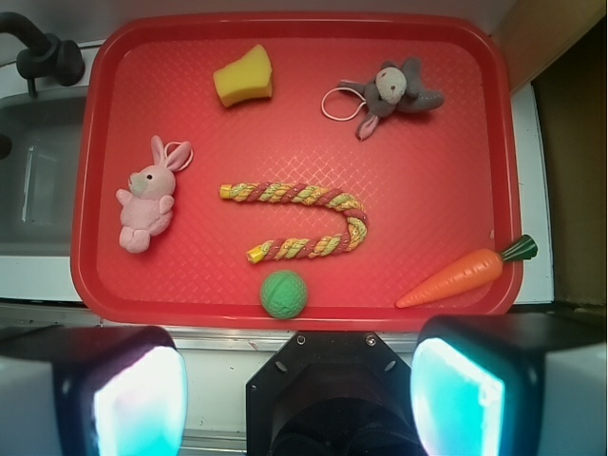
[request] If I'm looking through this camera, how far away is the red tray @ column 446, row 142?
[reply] 12 inches
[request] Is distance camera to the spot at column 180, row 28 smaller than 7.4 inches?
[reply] no
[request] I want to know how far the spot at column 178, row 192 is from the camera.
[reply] 12 inches
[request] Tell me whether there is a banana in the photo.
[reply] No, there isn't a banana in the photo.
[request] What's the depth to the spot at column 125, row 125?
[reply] 12 inches
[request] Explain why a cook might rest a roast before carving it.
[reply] Resting a roast helps it keep more of its juices when it is carved.
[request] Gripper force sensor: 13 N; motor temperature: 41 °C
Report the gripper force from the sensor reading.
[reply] The gripper force is 13 N.
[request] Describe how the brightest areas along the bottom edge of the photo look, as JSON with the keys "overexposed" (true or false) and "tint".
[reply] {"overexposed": true, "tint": "cyan"}
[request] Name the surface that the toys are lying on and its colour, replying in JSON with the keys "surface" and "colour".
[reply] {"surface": "tray", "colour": "red"}
